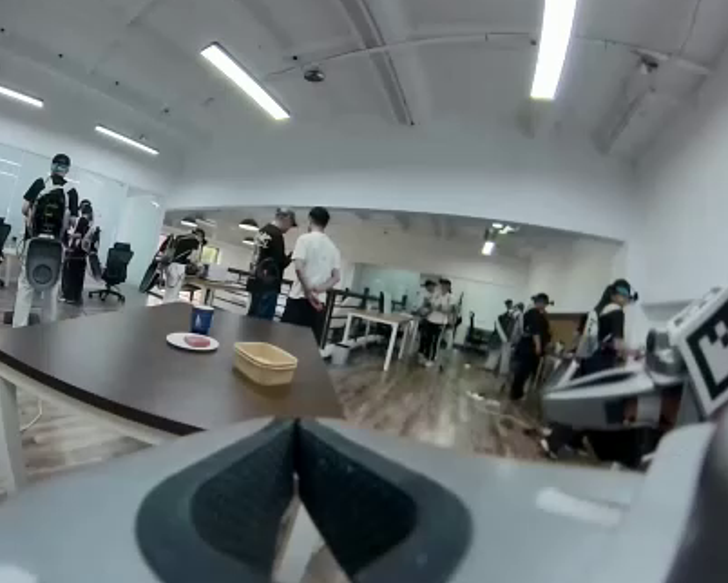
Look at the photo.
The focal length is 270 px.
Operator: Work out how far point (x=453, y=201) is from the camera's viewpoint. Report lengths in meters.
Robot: 3.598 meters.
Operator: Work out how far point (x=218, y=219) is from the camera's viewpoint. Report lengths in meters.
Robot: 5.156 meters.
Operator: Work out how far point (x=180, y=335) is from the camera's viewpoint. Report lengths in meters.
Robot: 0.702 meters.
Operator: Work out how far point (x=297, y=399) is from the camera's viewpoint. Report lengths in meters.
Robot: 0.561 meters.
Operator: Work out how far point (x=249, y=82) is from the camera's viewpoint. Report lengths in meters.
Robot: 2.188 meters.
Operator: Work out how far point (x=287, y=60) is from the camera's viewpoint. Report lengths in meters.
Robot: 2.786 meters.
